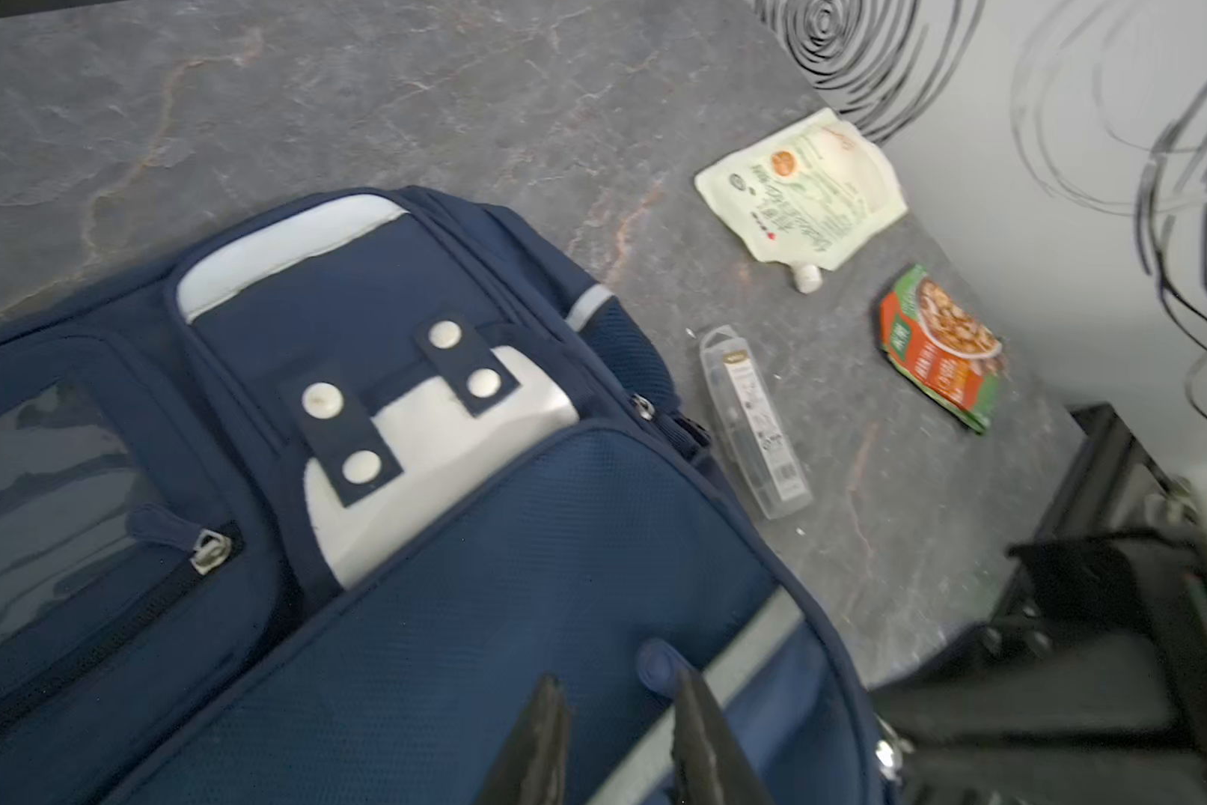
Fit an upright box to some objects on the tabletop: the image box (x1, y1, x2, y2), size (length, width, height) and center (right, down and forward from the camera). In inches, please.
- clear plastic case: [699, 326, 812, 519]; [5.3, 1.6, 0.8]; [4.2, 0.6, 14.7] in

